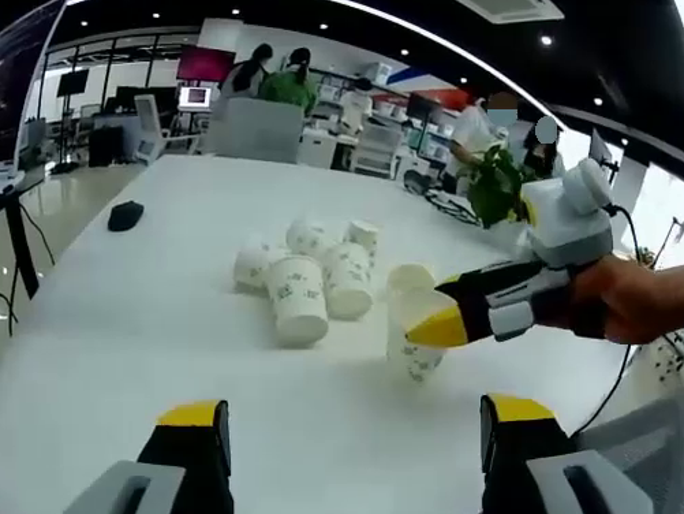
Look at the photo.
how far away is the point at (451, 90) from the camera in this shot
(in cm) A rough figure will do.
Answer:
about 501 cm
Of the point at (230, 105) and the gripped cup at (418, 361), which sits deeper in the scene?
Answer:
the point at (230, 105)
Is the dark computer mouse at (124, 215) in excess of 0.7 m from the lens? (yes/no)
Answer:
no
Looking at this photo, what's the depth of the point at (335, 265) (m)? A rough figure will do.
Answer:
about 0.38 m
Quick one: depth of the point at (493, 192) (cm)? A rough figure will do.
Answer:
about 75 cm
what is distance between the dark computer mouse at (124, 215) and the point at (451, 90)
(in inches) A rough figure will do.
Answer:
about 248 in
